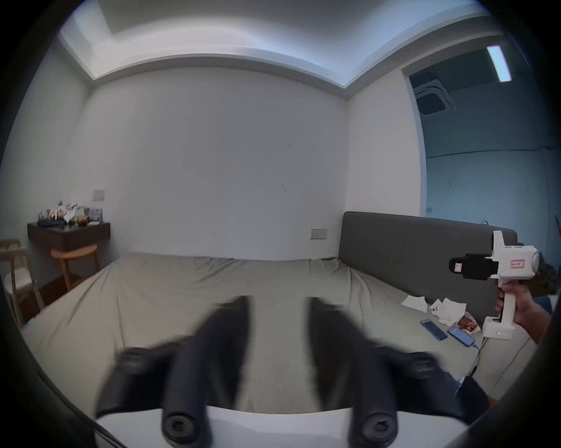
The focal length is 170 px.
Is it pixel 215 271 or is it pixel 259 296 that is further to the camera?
pixel 215 271

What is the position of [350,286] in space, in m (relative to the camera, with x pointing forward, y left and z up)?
(0.969, -0.450, -0.401)

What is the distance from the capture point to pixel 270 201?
4.600ft

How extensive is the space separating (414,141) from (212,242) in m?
1.750

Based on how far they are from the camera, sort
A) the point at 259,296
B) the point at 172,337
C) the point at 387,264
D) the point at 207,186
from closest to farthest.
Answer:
the point at 172,337
the point at 259,296
the point at 387,264
the point at 207,186

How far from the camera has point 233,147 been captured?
125.6 cm

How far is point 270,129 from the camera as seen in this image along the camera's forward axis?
1327mm

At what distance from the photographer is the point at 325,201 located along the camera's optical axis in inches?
61.36

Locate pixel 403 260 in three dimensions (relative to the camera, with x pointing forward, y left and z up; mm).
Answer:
(881, -804, -232)

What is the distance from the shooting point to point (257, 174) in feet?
4.415

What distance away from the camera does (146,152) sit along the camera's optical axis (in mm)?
1028

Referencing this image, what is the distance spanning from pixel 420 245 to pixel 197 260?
1.567 meters

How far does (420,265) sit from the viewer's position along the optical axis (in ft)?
2.481

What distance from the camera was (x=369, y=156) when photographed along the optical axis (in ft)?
4.277

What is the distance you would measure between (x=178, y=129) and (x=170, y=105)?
0.300m

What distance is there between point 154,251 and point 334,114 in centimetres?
222.9

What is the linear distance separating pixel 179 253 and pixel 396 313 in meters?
1.563

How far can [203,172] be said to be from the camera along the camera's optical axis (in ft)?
3.974

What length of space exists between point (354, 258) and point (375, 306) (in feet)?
2.248

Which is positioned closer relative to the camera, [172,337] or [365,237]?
[172,337]

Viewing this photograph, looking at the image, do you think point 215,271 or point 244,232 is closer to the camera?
point 215,271

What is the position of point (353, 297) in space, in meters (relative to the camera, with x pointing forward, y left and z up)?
(0.834, -0.415, -0.414)

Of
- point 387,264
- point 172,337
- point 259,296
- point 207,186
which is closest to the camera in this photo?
point 172,337
